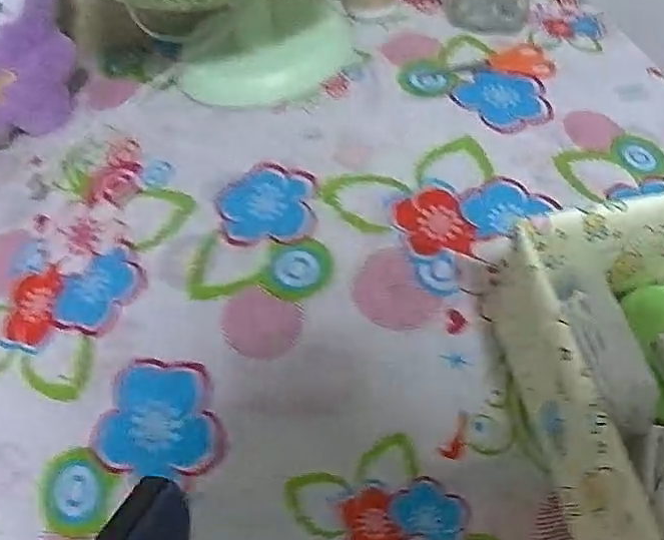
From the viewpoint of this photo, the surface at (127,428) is 359 mm away.
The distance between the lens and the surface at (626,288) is 342 mm.
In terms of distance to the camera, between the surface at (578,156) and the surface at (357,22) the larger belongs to the surface at (357,22).
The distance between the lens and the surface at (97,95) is 574 mm.
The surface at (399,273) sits 405 mm from the camera.
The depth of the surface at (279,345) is 382 mm.
